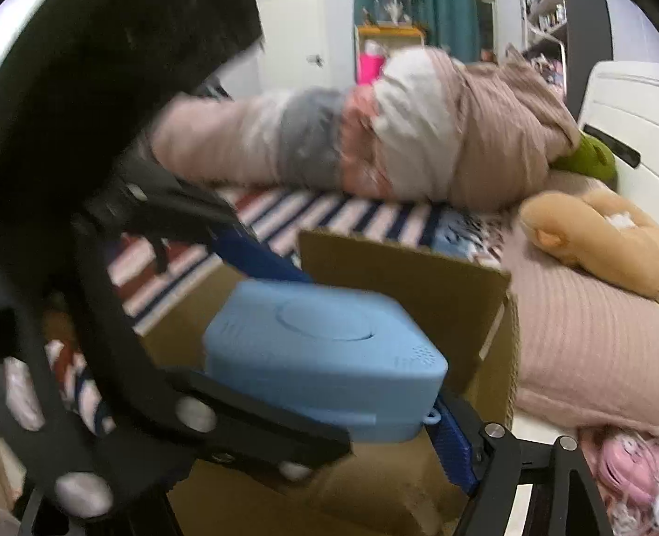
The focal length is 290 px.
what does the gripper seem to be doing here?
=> moving a blue gadget into or out of a cardboard box
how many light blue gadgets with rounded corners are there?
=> just one
which is nearer, the rolled duvet located at (363, 129) or the box located at (410, 279)
=> box
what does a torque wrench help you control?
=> how tightly a bolt is turned
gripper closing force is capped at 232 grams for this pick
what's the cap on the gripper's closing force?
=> it's capped at 232 grams.
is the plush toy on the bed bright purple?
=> no, it's a tan-orange color.
